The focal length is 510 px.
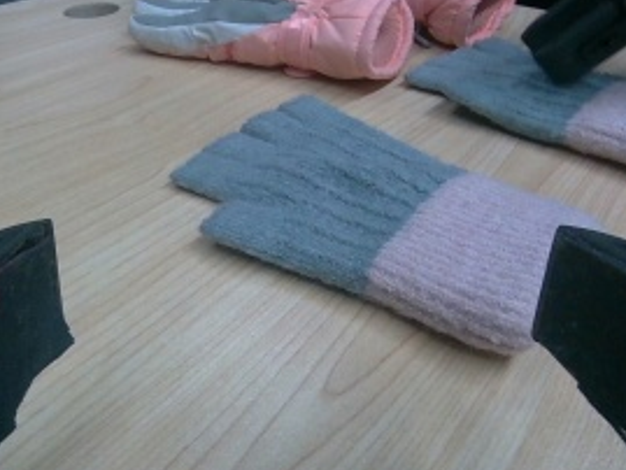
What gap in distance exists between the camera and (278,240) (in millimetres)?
182

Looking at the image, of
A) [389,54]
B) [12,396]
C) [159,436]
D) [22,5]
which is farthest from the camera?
[22,5]

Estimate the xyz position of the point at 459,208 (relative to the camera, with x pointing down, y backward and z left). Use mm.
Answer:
(-10, -190, -52)

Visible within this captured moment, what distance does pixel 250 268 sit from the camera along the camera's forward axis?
0.185m

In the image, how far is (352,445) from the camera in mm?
135

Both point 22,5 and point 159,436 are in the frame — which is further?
point 22,5

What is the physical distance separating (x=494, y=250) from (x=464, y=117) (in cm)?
13.9

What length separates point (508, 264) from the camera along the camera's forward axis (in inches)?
6.53

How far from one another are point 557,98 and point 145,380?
254 millimetres

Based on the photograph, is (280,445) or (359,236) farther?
(359,236)

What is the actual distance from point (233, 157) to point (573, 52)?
186 millimetres

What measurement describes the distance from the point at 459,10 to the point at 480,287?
0.255m

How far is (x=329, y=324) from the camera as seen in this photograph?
0.547 ft

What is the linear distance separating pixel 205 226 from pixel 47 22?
13.30 inches

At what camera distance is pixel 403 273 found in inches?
6.56

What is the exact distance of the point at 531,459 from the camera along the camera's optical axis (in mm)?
137

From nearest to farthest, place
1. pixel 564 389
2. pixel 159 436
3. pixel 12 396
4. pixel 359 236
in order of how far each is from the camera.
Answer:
pixel 12 396 → pixel 159 436 → pixel 564 389 → pixel 359 236

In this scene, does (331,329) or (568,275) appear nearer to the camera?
(568,275)

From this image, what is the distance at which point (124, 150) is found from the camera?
246 millimetres

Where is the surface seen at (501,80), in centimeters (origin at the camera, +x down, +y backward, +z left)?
(-8.9, -30.1, -10.6)

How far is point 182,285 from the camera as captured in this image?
0.175 meters

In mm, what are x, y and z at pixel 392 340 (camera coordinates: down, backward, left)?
(33, -164, -24)

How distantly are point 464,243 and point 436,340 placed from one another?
3.4 cm
